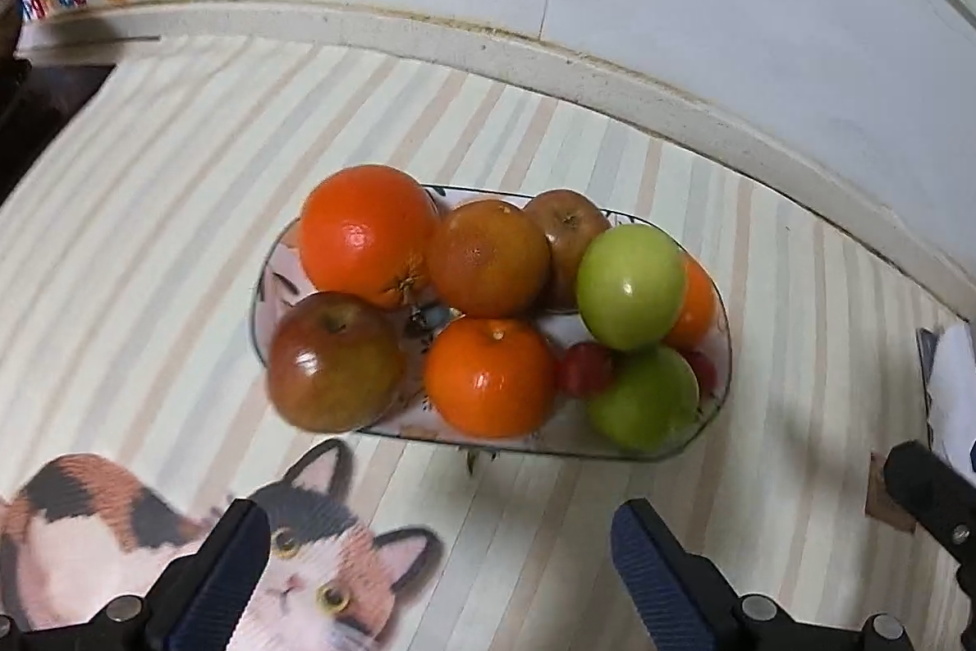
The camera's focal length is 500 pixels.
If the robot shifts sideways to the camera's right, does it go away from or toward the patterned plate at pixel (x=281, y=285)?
Away from.
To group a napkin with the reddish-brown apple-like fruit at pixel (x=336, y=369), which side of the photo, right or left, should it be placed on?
Left.
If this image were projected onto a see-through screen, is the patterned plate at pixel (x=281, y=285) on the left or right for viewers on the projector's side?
Left.
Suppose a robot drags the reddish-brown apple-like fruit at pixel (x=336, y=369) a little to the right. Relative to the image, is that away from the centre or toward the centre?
Toward the centre.
